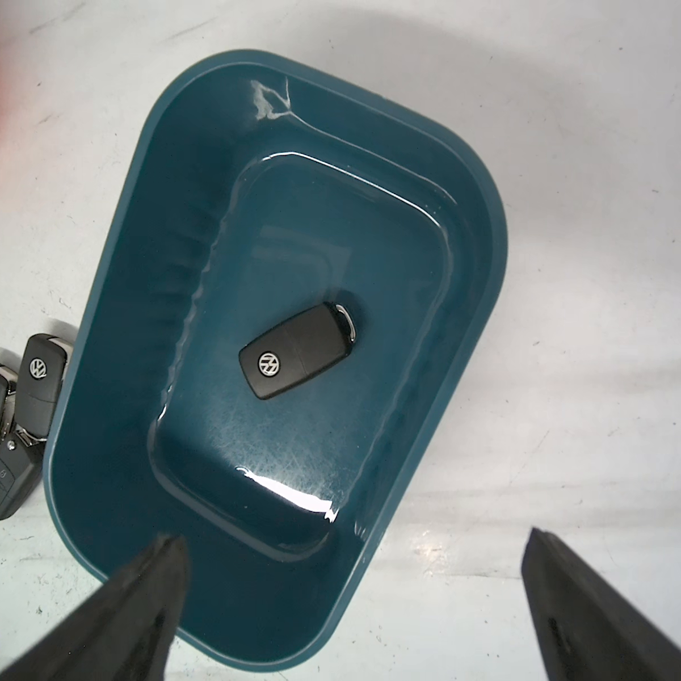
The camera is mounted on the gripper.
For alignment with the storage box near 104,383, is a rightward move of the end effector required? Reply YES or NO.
NO.
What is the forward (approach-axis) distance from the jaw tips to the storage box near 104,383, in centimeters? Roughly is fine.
11
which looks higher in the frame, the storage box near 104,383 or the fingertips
The storage box near 104,383.
